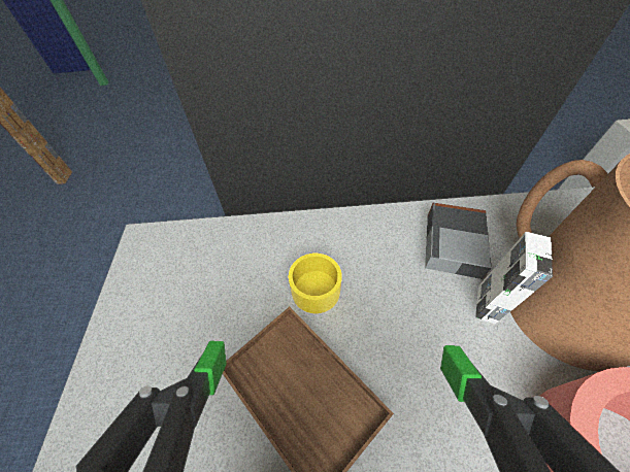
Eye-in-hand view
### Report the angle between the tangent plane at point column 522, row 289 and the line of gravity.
0 deg.

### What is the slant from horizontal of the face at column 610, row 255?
89 deg.

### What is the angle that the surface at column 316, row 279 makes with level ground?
0 deg.

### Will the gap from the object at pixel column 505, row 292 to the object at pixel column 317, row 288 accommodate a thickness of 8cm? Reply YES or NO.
YES.

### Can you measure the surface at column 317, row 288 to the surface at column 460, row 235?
14cm.

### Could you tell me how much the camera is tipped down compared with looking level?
53 deg.

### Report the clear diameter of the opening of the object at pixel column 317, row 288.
4cm.

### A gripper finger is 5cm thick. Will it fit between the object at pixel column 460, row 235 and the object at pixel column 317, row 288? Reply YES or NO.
YES.

